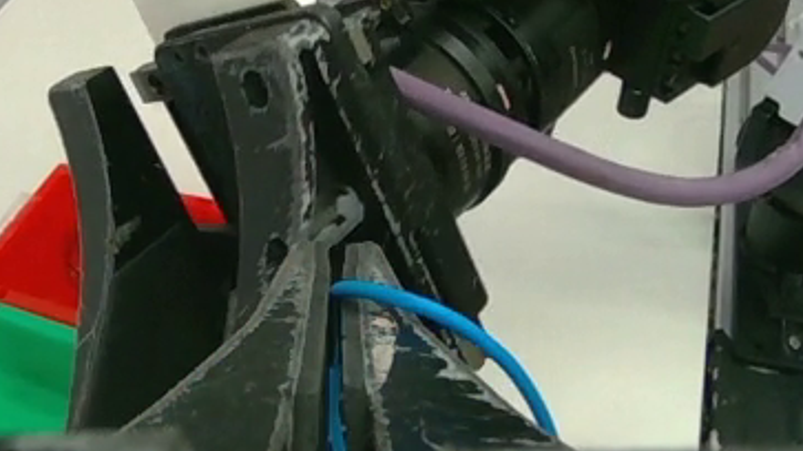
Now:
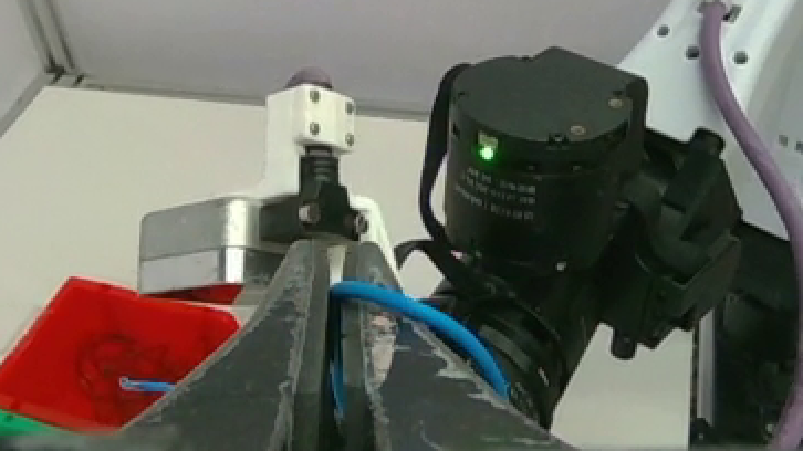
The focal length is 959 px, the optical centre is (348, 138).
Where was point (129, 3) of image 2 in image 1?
out of view
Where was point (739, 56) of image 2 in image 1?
moved
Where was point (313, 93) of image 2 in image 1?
moved
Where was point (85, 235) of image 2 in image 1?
hidden
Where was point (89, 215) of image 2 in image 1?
hidden
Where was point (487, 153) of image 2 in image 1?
moved
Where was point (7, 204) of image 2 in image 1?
out of view
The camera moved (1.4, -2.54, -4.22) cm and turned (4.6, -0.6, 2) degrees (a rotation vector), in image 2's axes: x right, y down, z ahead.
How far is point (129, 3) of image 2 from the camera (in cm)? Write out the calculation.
Match in image 1: out of view, so can't triangulate
Estimated depth ≈ 106.4 cm
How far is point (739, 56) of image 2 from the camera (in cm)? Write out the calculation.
Match in image 1: it moved, so can't triangulate
Estimated depth ≈ 38.0 cm
